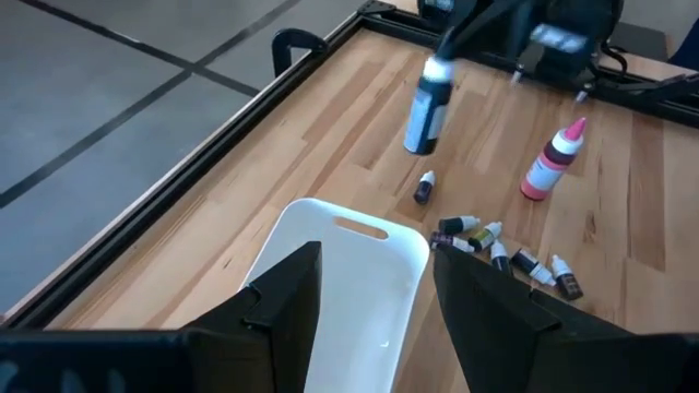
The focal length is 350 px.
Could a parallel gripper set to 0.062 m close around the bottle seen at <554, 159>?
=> yes
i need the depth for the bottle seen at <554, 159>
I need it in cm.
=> 40.6 cm
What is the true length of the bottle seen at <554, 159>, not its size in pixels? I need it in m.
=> 0.114 m
